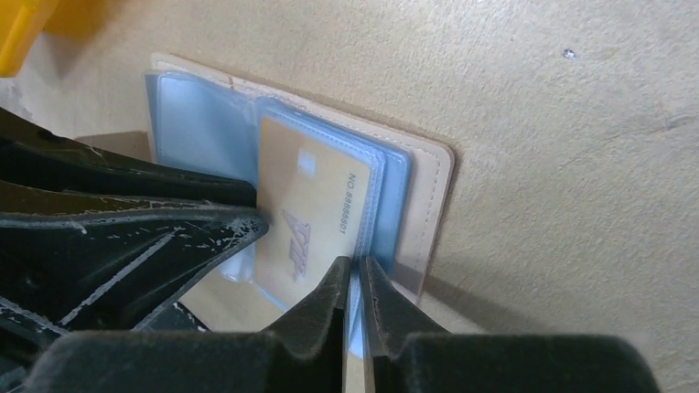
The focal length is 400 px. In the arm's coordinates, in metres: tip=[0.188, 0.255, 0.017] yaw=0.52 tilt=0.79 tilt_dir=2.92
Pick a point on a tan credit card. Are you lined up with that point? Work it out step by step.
Tan credit card: pixel (313, 179)
Where the gripper would land if lowered straight down: (371, 253)
Gap right in the image ≈ -0.023 m
Gap up in the image ≈ 0.028 m
Image right, in the arm's axes = (cos(yaw), sin(yaw)) = (cos(0.52), sin(0.52)) = (0.868, 0.497)
Image up, in the arm's axes = (-sin(yaw), cos(yaw)) = (-0.497, 0.868)
Move = gap right * image right + gap up * image up = -0.023 * (0.868, 0.497) + 0.028 * (-0.497, 0.868) = (-0.034, 0.013) m
New position = tip + move = (0.188, 0.255) + (-0.034, 0.013) = (0.154, 0.268) m
Length of the move = sqrt((-0.034)^2 + 0.013^2) = 0.036 m
Lined up (within 0.02 m)? 0.036 >= 0.02, so no
